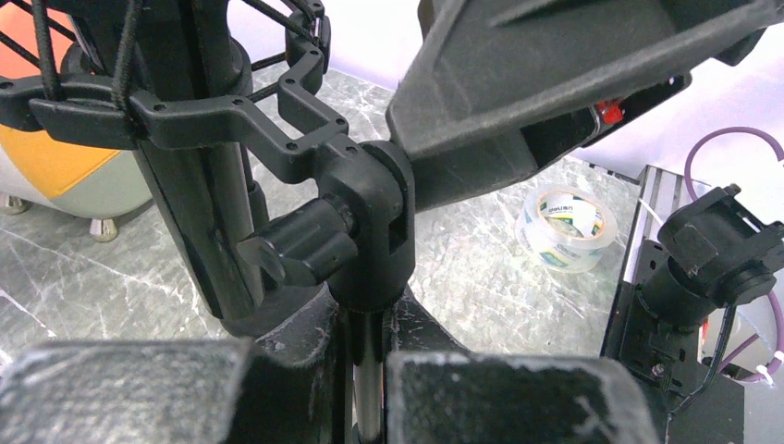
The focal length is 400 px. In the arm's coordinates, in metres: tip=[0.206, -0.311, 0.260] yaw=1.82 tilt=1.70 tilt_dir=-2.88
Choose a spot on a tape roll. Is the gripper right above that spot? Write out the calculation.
Tape roll: at (557, 245)
Going straight down, the gripper lands: below the picture
Gap right in the picture: about 0.210 m
Gap up in the picture: about 0.220 m
Picture right, in the arm's axes = (cos(yaw), sin(yaw)) = (cos(1.82), sin(1.82)) = (-0.247, 0.969)
Picture up, in the arm's axes = (-sin(yaw), cos(yaw)) = (-0.969, -0.247)
Move = gap right * picture right + gap up * picture up = 0.210 * (-0.247, 0.969) + 0.220 * (-0.969, -0.247) = (-0.265, 0.149) m
Target = tip + move = (0.206, -0.311) + (-0.265, 0.149) = (-0.059, -0.162) m
Length of the move = sqrt((-0.265)^2 + 0.149^2) = 0.304 m
Lined up (within 0.02 m)? 0.304 >= 0.02, so no
